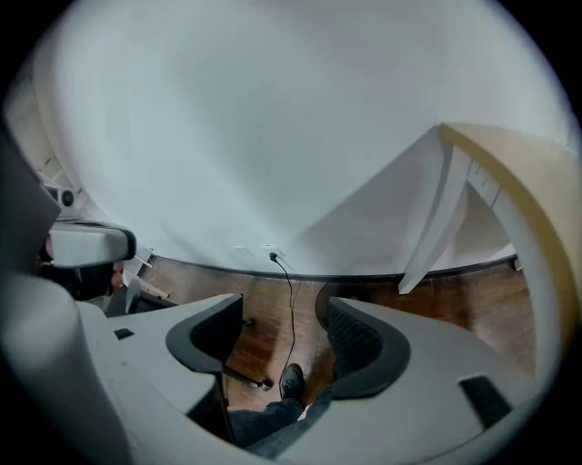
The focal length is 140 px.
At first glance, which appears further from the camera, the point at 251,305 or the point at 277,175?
the point at 251,305

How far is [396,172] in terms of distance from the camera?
0.769 feet

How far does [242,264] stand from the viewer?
92.2 cm

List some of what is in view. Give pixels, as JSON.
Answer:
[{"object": "shoe", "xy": [291, 381]}, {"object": "cable", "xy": [291, 306]}]

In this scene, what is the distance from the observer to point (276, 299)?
84.6cm

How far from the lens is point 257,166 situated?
1.028 feet

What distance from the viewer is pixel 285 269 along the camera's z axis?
0.78 m

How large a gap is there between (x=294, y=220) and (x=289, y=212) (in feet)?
0.11

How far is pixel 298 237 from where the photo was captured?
1.658 ft

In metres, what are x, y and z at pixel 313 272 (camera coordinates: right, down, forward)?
(0.135, 0.227, 0.729)

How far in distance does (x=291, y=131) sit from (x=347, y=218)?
0.27 metres

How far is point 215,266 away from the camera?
3.854 feet

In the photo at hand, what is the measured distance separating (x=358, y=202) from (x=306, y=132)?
209 mm

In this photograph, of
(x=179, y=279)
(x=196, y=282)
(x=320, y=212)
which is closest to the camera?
(x=320, y=212)

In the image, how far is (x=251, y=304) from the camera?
88.9cm

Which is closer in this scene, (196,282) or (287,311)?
(287,311)

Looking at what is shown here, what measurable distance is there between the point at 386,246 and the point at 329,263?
26.3 cm

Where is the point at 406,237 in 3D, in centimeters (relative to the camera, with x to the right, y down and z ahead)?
(38.5, 2.2, 36.4)
